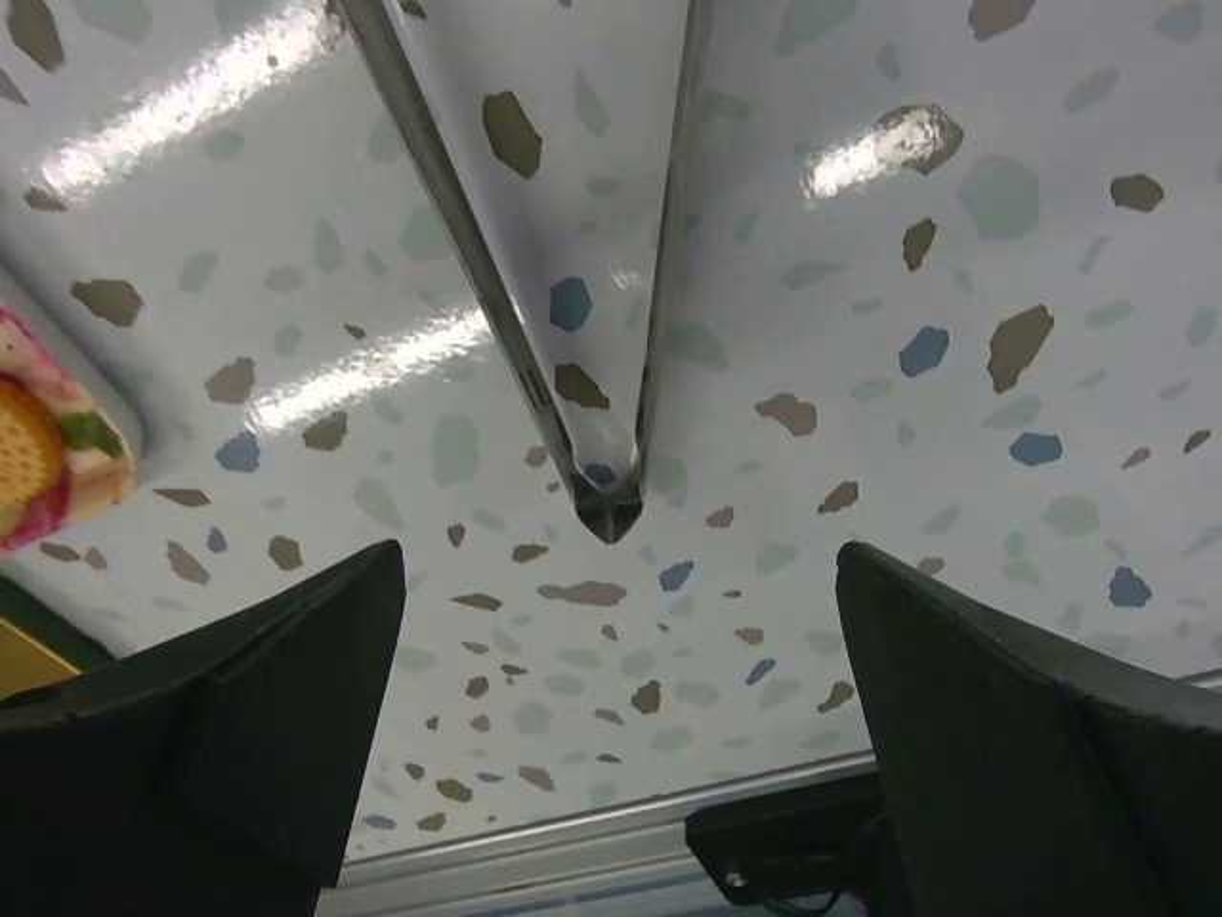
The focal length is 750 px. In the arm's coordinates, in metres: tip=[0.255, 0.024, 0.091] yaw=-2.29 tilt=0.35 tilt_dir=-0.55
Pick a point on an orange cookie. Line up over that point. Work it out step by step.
Orange cookie: at (31, 444)
Spot straight below the gripper: (639, 386)
Gap right in the image ≈ -0.184 m
Gap up in the image ≈ -0.016 m
Image right, in the arm's axes = (cos(yaw), sin(yaw)) = (cos(-2.29), sin(-2.29)) = (-0.659, -0.752)
Image up, in the arm's axes = (-sin(yaw), cos(yaw)) = (0.752, -0.659)
Move = gap right * image right + gap up * image up = -0.184 * (-0.659, -0.752) + (-0.016) * (0.752, -0.659) = (0.109, 0.149) m
New position = tip + move = (0.255, 0.024) + (0.109, 0.149) = (0.364, 0.173) m
Distance to move = sqrt(0.109^2 + 0.149^2) = 0.185 m
Lined up before the move (within 0.02 m)? 0.185 >= 0.02, so no
